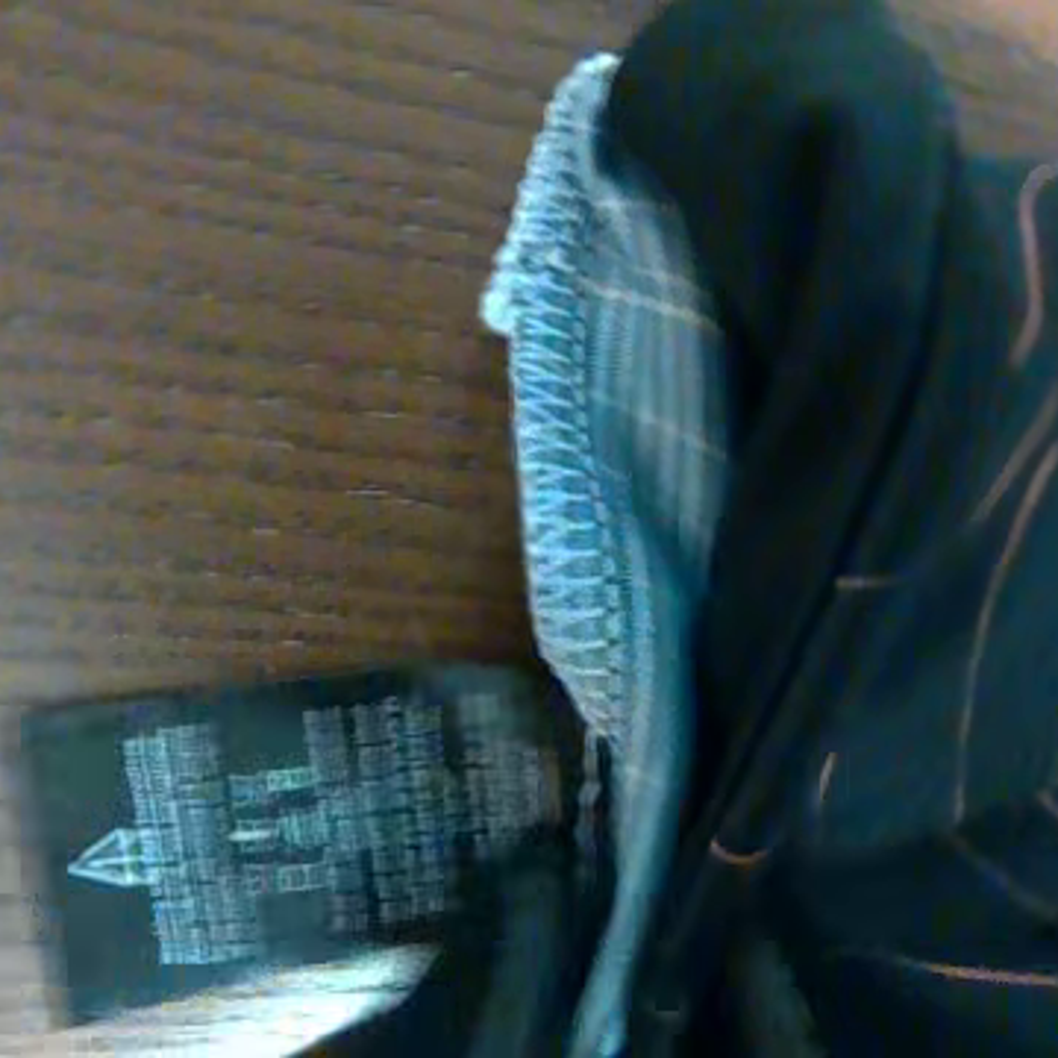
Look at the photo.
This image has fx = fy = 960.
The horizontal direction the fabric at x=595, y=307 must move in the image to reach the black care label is left.
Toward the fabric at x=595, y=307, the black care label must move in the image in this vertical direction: up.
